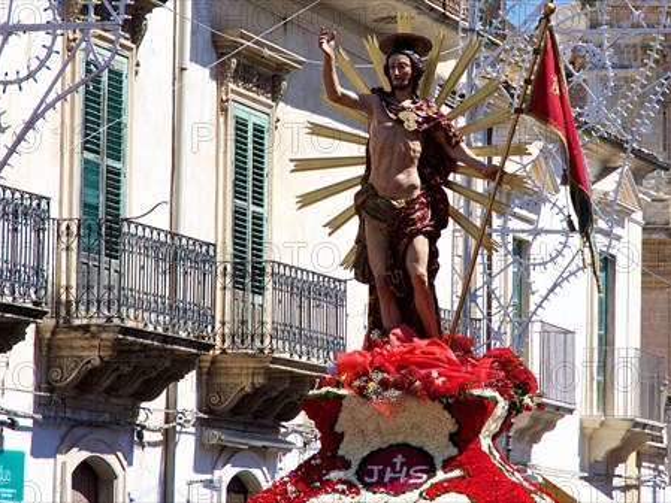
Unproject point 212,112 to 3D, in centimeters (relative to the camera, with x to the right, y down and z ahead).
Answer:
(-111, -125, 2295)

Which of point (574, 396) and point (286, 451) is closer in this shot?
point (286, 451)

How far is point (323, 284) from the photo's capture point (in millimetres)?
23766

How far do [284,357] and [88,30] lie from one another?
11.9 m

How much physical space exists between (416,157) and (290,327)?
1208 cm

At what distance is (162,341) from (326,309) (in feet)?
11.6

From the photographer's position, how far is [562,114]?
11358 millimetres

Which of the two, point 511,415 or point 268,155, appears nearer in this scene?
point 511,415

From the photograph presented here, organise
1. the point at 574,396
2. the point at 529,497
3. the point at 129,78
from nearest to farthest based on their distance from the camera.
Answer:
the point at 529,497 → the point at 129,78 → the point at 574,396

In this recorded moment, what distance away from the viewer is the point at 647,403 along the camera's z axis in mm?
34278

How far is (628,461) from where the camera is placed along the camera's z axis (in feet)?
117

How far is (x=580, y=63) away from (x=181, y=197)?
11.5 m

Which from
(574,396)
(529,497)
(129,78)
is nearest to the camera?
(529,497)

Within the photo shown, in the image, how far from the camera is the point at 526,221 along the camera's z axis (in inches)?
1184

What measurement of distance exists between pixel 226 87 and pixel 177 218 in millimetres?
1558

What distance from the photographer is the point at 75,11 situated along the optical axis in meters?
20.0

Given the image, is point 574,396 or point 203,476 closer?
point 203,476

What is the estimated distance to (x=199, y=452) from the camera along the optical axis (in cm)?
2281

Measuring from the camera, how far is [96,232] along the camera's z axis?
20220 mm

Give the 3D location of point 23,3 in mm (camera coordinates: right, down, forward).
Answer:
(-2399, -1905, 19549)

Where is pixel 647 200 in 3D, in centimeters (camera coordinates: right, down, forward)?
(468, -76, 3812)

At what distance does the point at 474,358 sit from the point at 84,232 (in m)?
9.48

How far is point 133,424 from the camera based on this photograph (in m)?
21.4
